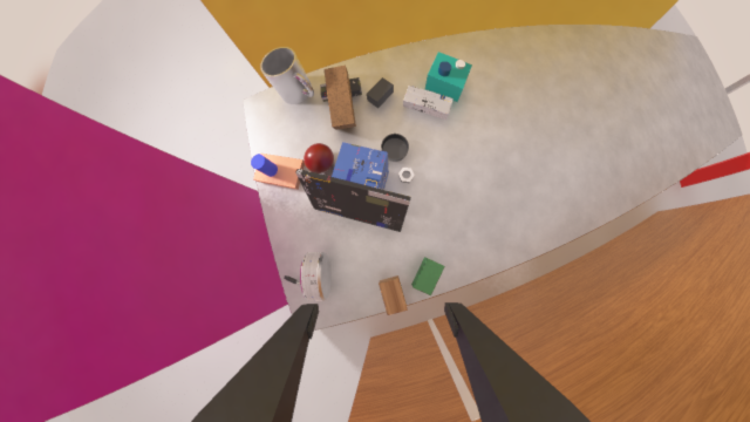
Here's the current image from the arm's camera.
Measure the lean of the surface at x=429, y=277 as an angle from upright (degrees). 90°.
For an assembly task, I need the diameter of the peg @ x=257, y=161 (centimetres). 2.8 centimetres.
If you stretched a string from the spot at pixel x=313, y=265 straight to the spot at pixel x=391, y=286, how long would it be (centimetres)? 13.5 centimetres.
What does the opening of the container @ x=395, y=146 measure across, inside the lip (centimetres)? 5.0 centimetres.
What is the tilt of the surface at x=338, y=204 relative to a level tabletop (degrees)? 75°.
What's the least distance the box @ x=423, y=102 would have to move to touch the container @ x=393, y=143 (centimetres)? 6.8 centimetres.
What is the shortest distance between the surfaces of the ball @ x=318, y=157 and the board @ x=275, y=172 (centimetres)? 0.9 centimetres.
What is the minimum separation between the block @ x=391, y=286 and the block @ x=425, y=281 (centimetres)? 1.8 centimetres.
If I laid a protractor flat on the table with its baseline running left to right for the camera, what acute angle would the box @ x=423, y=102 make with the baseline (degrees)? 19°.
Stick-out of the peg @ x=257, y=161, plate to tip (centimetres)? 6.2 centimetres.
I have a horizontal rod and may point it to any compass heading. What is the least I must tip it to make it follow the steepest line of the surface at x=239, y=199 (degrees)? 90°.
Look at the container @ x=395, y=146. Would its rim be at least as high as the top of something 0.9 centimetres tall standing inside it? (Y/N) Y.
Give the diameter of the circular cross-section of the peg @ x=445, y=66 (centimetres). 2.4 centimetres.
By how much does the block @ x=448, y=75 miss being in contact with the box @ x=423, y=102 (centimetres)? 1.3 centimetres.
